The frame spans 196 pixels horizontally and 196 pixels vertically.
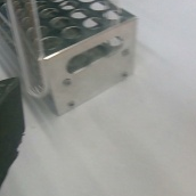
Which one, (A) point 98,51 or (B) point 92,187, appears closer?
(B) point 92,187

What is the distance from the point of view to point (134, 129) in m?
0.237

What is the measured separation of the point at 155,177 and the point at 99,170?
1.83 inches

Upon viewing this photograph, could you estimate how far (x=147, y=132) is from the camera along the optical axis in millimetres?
234

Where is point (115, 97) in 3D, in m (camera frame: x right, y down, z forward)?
(0.019, -0.001, 0.267)

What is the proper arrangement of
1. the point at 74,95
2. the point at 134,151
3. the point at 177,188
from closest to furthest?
the point at 177,188
the point at 134,151
the point at 74,95

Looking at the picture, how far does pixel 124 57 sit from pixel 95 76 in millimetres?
39

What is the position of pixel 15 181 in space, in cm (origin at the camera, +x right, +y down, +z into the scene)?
(-7.0, 7.1, 21.0)

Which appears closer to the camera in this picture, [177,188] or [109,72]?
[177,188]

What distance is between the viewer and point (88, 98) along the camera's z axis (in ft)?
0.864

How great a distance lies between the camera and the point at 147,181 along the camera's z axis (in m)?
0.202

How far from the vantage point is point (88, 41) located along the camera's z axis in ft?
0.717

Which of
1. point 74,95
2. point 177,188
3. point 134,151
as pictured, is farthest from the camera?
point 74,95

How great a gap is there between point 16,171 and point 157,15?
293 millimetres

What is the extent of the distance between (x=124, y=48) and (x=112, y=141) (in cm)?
9.5

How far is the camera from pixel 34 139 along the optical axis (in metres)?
0.238

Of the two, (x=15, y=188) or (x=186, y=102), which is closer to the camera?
(x=15, y=188)

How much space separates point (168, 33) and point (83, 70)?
16.2 cm

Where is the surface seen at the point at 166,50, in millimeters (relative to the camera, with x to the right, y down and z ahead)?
(87, -60, 314)

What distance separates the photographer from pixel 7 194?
20.4 cm

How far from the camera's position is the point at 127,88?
0.274m

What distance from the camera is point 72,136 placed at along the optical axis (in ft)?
0.778

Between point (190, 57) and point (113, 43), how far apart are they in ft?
0.369
